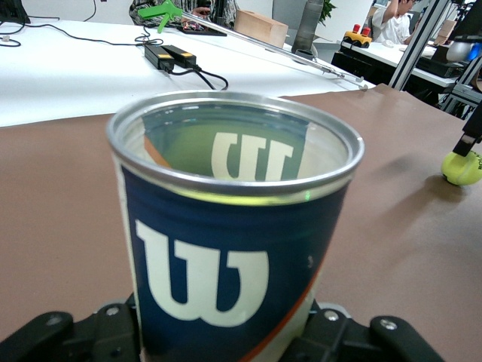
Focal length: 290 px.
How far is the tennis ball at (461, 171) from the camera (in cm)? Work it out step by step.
Real size ≈ 5.1 cm
Edge pixels: (461, 156), (461, 185)
Apparent size = 185 - 156 = 29 px
Distance = focal length × real size / apparent size = 290 × 5.1 / 29 = 51.0 cm
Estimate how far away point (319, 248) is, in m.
0.09
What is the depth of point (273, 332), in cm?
9.3
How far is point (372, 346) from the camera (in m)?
0.10
